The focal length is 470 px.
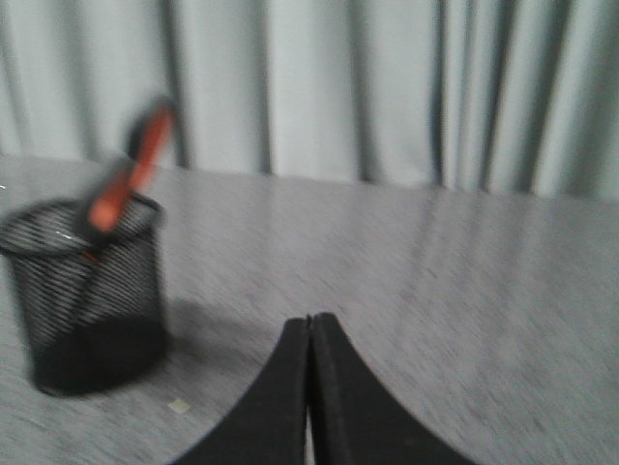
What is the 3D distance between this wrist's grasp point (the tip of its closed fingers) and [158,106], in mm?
149

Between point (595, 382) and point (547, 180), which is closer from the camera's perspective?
point (595, 382)

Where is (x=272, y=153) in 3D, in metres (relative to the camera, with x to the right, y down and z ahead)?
(-0.061, -0.103, 0.707)

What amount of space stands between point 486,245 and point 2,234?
0.40 meters

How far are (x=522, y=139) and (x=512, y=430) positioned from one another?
0.45 metres

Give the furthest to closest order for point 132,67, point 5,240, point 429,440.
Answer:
point 132,67, point 5,240, point 429,440

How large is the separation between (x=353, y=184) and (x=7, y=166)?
53.5cm

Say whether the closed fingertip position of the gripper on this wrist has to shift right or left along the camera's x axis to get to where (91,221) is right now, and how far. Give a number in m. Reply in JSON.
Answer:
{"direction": "left", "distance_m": 0.095}

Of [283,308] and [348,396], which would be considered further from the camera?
[283,308]

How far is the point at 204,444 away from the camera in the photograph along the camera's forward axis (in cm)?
6.5

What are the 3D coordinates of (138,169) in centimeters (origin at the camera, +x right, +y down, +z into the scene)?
(-7.9, -2.4, 21.5)

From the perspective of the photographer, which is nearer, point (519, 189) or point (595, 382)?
point (595, 382)

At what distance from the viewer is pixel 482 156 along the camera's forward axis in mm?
632

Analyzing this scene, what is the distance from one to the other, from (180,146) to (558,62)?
0.53 m

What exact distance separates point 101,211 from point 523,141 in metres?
0.56

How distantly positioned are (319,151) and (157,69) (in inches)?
10.48

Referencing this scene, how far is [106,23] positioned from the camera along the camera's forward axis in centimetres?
68.1

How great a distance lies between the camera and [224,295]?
14.77 inches

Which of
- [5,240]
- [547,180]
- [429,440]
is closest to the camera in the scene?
[429,440]

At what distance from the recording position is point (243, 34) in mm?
654

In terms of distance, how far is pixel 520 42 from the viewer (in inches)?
22.38

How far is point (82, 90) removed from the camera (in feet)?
2.45

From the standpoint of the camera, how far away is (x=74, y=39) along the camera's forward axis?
2.363 ft

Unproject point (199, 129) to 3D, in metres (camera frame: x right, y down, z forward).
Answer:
(-0.167, -0.137, 0.701)

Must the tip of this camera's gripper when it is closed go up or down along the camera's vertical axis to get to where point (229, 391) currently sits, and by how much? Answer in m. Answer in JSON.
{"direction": "down", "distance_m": 0.066}

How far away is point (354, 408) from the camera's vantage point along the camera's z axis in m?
0.07

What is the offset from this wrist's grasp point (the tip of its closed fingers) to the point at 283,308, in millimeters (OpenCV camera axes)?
(-23, 33, 241)
